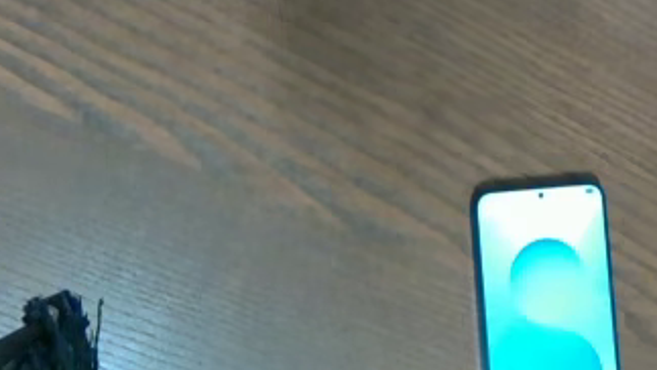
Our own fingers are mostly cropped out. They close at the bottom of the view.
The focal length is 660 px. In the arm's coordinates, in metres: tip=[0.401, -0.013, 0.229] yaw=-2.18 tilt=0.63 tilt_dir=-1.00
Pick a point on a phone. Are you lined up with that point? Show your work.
Phone: pixel (544, 259)
Where the gripper would land if lowered straight down: (268, 254)
Error right in the picture ≈ 0.143 m
Error up in the picture ≈ -0.003 m
Picture right, in the arm's axes = (cos(yaw), sin(yaw)) = (cos(-2.18), sin(-2.18)) = (-0.572, -0.820)
Picture up, in the arm's axes = (-sin(yaw), cos(yaw)) = (0.820, -0.572)
Move = error right × picture right + error up × picture up = 0.143 × (-0.572, -0.820) + (-0.003) × (0.820, -0.572) = (-0.084, -0.116) m
Goal = tip + move = (0.401, -0.013) + (-0.084, -0.116) = (0.317, -0.129) m
Length of the move = √((-0.084)² + (-0.116)²) = 0.143 m
Lined up (within 0.02 m)? 0.143 ≥ 0.02, so no
